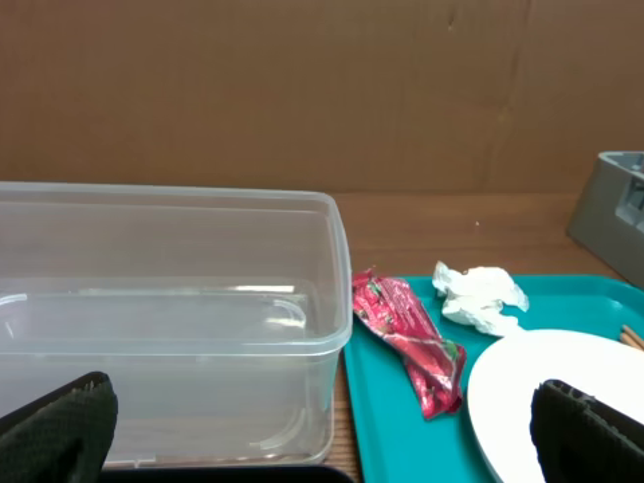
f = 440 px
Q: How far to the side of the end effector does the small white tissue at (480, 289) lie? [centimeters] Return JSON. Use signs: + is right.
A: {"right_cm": 14}
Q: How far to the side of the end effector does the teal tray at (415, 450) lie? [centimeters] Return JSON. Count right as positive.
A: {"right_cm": 6}
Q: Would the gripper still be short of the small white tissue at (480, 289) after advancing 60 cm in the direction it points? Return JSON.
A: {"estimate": false}
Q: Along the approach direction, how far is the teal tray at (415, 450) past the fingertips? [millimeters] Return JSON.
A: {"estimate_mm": 118}
